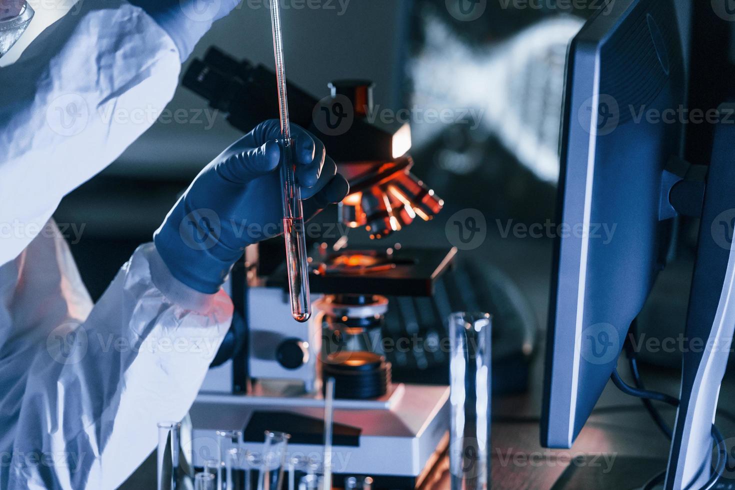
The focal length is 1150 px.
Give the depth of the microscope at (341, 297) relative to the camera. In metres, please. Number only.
1.030
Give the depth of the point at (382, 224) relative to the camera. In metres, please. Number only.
1.010
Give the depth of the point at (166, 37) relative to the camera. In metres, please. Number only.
0.812
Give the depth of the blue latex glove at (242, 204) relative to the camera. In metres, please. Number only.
0.856
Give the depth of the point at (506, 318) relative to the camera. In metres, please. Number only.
1.408
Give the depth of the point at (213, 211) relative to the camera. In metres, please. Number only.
0.864
